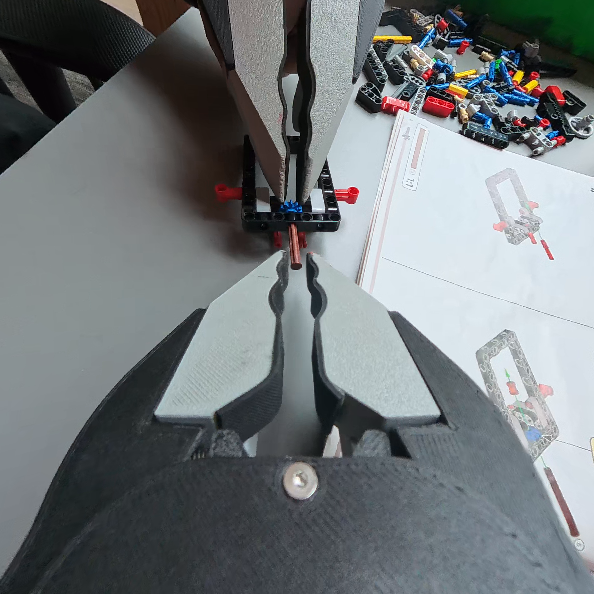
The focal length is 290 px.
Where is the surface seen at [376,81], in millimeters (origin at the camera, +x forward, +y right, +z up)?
(231, 66, 181)

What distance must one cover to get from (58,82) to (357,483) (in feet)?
1.683

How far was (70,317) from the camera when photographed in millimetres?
156

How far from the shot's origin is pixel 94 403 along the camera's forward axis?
0.144 m

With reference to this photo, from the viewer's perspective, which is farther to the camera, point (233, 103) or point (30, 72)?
point (30, 72)

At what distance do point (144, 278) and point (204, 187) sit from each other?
2.83 inches

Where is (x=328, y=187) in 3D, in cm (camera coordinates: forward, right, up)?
(17.5, 2.0, 6.8)

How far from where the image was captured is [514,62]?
0.867ft

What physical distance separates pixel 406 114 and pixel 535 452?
240 millimetres

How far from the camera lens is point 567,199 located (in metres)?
0.220

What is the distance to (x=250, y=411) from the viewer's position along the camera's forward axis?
0.070m

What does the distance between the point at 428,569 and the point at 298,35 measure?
0.196 meters

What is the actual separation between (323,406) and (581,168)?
30.8cm

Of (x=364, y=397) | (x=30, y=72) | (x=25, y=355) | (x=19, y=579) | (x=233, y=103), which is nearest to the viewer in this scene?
(x=19, y=579)

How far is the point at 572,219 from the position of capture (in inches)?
8.38

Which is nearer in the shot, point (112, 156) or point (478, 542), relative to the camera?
point (478, 542)

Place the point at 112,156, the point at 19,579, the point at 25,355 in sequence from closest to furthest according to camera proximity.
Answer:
the point at 19,579
the point at 25,355
the point at 112,156

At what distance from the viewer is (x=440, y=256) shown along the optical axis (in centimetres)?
19.0

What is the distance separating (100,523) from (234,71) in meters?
0.160

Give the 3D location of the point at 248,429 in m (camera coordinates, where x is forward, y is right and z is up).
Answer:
(0.073, -0.012, -0.033)

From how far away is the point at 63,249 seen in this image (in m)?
0.167

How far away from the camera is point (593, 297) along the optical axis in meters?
0.191

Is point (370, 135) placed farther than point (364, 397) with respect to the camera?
Yes
